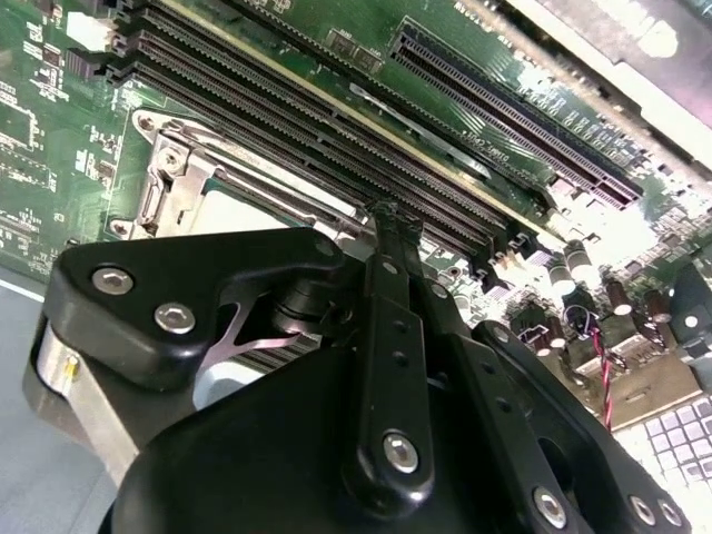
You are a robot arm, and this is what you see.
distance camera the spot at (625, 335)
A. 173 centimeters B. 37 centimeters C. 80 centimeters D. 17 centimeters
D
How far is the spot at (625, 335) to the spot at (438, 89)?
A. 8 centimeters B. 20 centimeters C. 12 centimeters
C
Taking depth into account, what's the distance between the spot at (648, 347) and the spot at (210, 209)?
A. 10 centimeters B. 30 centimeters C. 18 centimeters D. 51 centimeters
C
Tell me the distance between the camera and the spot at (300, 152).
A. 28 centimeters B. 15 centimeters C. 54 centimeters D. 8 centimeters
B
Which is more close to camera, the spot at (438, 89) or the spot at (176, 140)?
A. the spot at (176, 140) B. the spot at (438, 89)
B
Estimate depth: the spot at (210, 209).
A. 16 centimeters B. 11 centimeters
A
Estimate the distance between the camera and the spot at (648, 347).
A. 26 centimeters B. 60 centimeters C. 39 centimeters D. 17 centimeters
D
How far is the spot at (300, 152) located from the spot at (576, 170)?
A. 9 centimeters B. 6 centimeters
A
